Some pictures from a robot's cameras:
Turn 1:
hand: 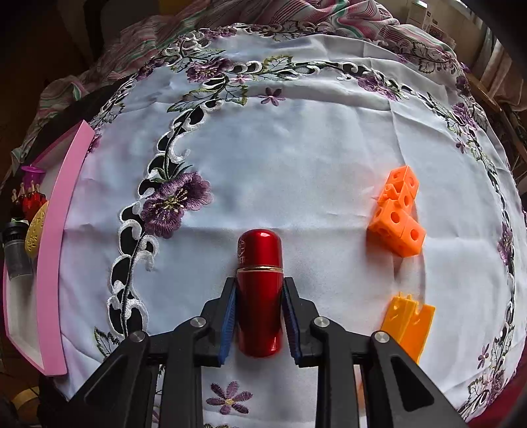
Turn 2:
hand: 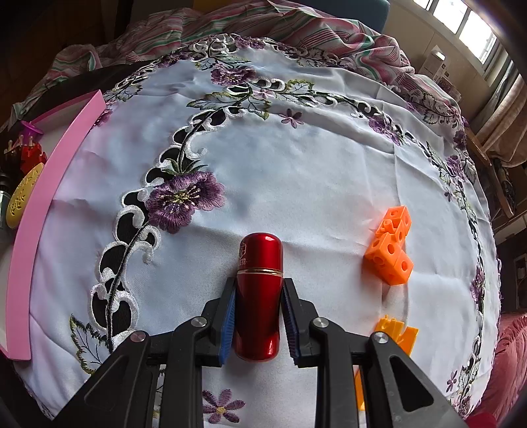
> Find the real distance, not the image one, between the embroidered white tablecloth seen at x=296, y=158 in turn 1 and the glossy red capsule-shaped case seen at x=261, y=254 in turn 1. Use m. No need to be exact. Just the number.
0.09
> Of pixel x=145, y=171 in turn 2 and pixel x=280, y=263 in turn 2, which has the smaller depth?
pixel x=280, y=263 in turn 2
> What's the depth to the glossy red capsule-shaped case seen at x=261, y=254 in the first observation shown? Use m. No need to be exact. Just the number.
0.11
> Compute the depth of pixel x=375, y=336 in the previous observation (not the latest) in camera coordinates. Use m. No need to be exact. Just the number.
0.06
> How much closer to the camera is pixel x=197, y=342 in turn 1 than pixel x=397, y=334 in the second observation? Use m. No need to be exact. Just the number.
0.03
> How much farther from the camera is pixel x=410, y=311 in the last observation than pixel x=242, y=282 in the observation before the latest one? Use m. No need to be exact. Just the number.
0.02
